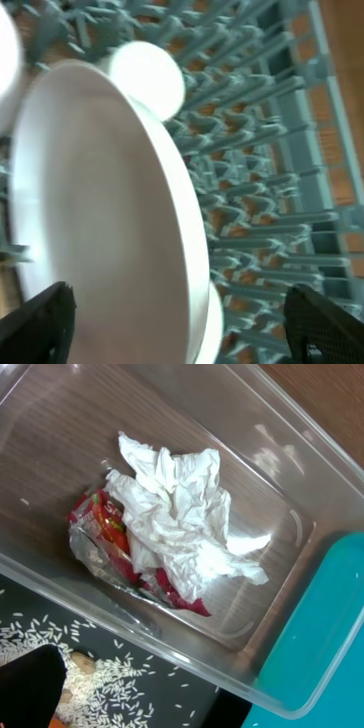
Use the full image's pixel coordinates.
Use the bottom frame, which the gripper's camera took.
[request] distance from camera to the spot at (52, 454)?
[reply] 27.5 centimeters
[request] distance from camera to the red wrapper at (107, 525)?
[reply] 26.1 centimeters
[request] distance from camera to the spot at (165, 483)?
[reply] 27.1 centimeters
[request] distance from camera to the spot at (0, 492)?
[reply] 26.8 centimeters
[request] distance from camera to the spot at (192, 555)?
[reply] 25.6 centimeters
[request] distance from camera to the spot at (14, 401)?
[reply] 26.7 centimeters
